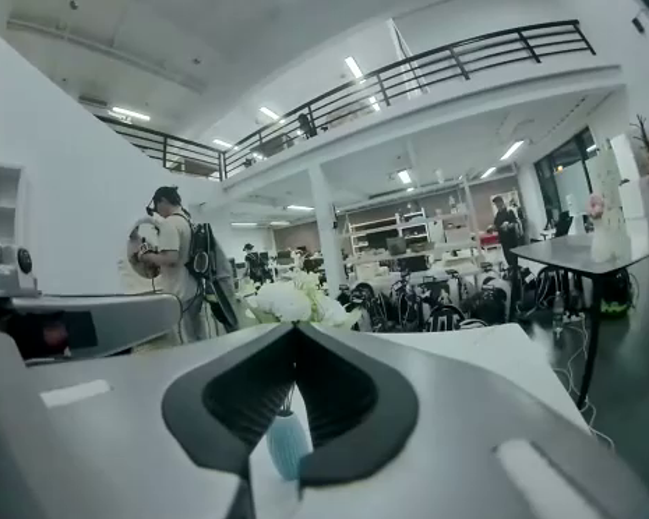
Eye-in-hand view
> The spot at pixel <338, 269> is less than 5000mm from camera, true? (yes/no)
yes
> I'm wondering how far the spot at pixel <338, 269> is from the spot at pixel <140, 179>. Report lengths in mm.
2831mm
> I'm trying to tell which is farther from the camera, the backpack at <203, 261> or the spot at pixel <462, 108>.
the spot at pixel <462, 108>
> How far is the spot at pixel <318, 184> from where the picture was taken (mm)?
3153mm
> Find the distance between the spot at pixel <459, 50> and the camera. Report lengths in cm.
199.1cm
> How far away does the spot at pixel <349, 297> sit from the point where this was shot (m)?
2.660m
